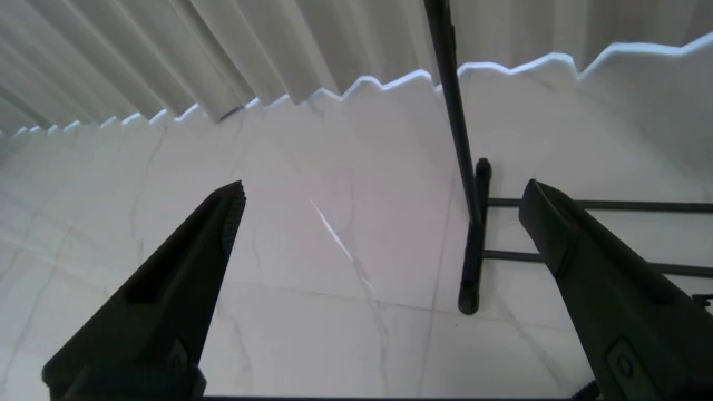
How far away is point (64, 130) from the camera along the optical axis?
6.665ft

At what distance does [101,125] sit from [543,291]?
7.095 ft

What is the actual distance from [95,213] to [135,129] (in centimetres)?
48.7

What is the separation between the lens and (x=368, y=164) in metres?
1.12

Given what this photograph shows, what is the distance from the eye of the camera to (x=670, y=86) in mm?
924

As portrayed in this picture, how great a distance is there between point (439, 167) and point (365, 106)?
40.4 centimetres

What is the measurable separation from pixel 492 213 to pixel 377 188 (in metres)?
0.33

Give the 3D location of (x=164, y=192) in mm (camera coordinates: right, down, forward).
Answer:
(-740, -36, 1410)

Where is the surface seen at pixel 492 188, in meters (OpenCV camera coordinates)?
(0.358, -0.032, 0.932)

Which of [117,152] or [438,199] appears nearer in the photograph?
[438,199]

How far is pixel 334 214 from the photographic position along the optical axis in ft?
3.46

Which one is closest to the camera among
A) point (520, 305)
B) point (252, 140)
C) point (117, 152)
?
point (520, 305)

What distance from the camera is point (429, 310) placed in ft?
2.64

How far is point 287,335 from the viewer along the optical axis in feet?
2.92

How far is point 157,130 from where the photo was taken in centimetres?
168.3

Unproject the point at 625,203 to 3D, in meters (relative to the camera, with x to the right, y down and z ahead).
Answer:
(0.595, 0.005, 0.787)

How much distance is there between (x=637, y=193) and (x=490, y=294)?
0.41m

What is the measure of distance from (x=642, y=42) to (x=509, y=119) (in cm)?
40.9

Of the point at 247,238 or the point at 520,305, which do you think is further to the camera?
the point at 247,238

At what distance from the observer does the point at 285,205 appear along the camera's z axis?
1.14m

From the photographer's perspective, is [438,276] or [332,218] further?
[332,218]

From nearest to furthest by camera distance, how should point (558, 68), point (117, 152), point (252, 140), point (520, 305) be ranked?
point (520, 305), point (558, 68), point (252, 140), point (117, 152)

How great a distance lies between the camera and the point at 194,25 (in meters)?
1.28
